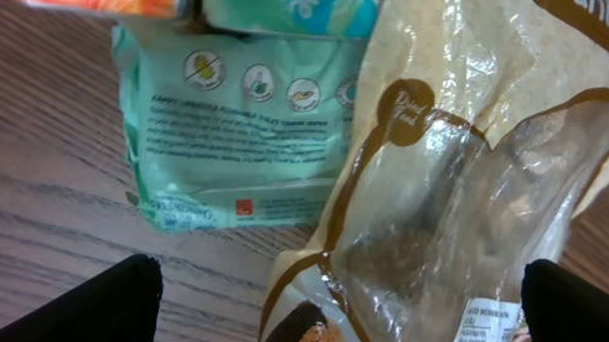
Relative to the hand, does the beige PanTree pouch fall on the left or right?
Right
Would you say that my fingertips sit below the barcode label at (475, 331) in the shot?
No
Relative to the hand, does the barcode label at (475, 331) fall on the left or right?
Right
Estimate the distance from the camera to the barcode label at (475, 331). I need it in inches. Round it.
About 6 inches
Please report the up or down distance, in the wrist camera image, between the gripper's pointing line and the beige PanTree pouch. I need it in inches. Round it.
Up 2 inches
